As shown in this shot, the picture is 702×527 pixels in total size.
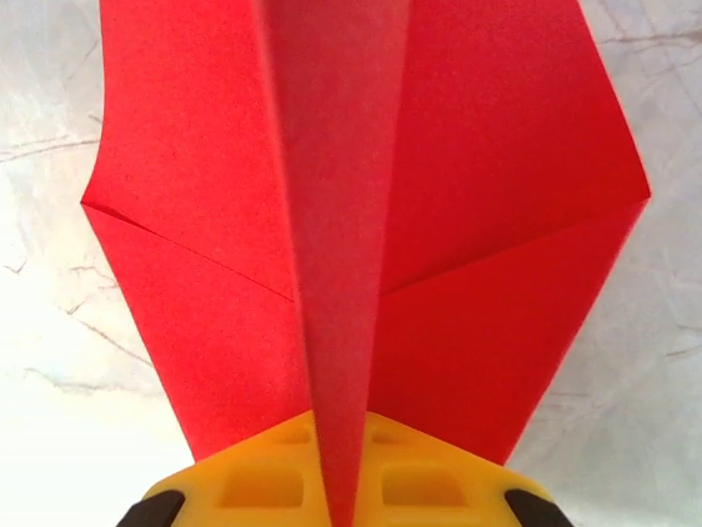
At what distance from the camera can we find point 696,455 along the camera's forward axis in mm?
86

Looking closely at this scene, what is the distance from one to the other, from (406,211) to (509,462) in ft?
0.168

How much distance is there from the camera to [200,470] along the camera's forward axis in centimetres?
6.8

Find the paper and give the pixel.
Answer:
(352, 176)

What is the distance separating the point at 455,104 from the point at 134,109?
0.176 feet

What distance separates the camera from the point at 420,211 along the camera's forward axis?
0.077m

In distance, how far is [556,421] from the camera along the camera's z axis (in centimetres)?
8.9

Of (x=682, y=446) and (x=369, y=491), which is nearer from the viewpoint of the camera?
(x=369, y=491)

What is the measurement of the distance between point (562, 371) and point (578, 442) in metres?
0.014

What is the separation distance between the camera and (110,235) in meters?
0.092

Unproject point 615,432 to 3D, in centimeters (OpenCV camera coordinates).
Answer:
(4.6, 3.0, 8.7)

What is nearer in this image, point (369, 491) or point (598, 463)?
point (369, 491)

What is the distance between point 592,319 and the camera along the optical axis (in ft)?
0.274

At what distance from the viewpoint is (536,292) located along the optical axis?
78mm

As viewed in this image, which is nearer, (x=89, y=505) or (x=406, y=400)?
(x=406, y=400)

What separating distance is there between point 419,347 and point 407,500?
0.076 ft

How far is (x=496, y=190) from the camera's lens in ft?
0.246

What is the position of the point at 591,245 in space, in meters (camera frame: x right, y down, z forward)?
(0.037, -0.003, 0.077)
